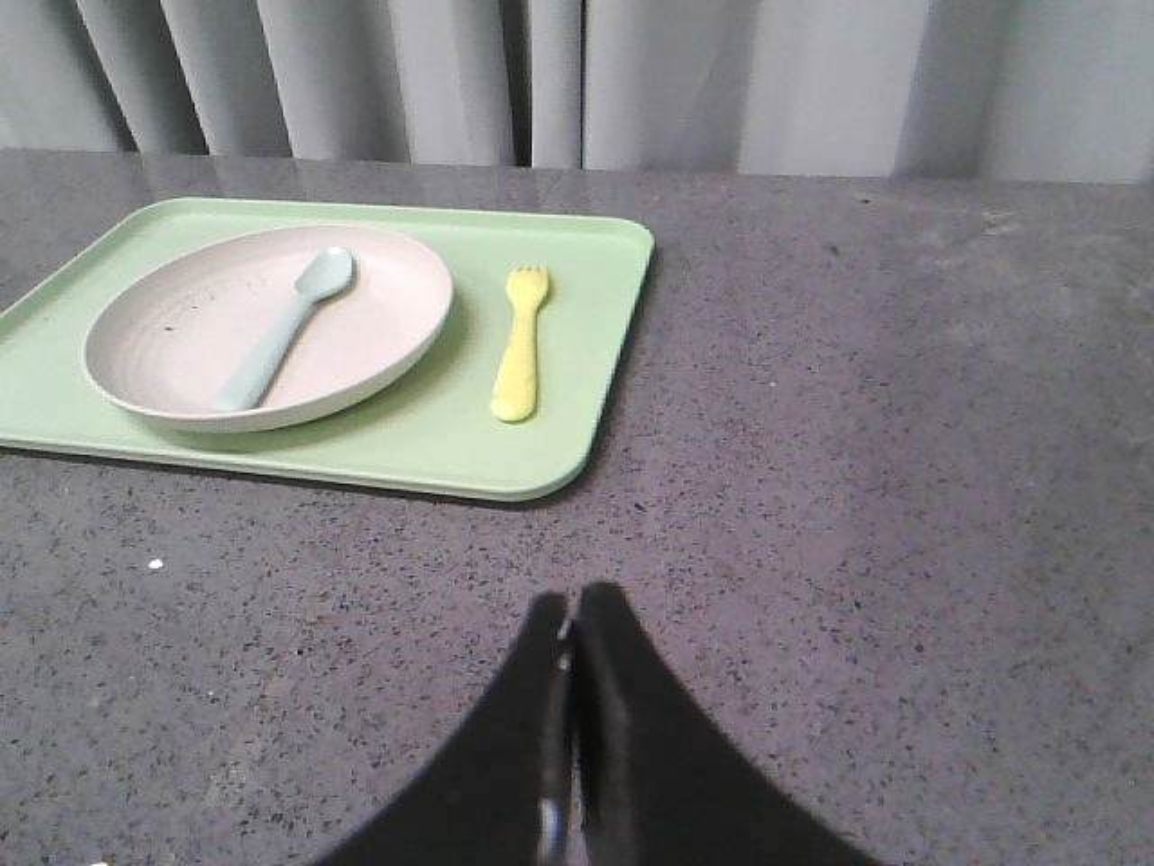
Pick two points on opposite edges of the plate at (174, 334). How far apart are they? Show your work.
Actual size ~ 19.1 cm
Edge pixels: (83, 367), (450, 293)
Apparent size = sqrt((450 - 83)**2 + (367 - 293)**2) = 374 px
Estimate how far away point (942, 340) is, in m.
0.478
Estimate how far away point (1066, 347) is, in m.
0.466
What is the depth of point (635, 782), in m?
0.071
